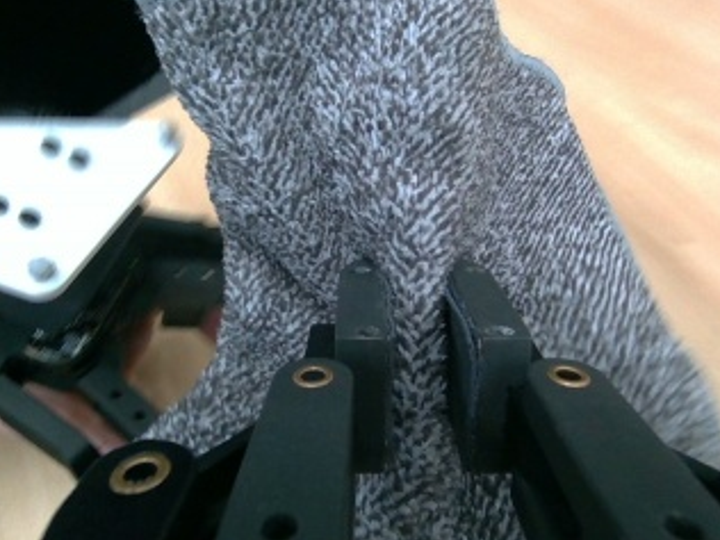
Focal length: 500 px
**Question:** Tell me how far into the scene point <231, 126> sits, measured from the camera.
Options: 91 millimeters | 165 millimeters
**Answer:** 91 millimeters

**Question:** Tell me how far into the scene point <183, 119> sits, measured from the camera.
Options: 182 millimeters | 367 millimeters
**Answer:** 367 millimeters

**Question:** Tell me how far into the scene point <51, 131> sits, measured from the camera.
Options: 33 millimeters | 67 millimeters | 136 millimeters | 16 millimeters
**Answer:** 136 millimeters

**Question:** Tell me how far into the scene point <206, 206> sits, measured from the camera.
Options: 329 millimeters | 208 millimeters
**Answer:** 329 millimeters

**Question:** Tell me how far into the scene point <194, 201> sits, measured from the camera.
Options: 106 millimeters | 188 millimeters | 333 millimeters
**Answer:** 333 millimeters

**Question:** Tell me how far into the scene point <28, 281> sits, measured from the camera.
Options: 69 millimeters | 125 millimeters
**Answer:** 125 millimeters

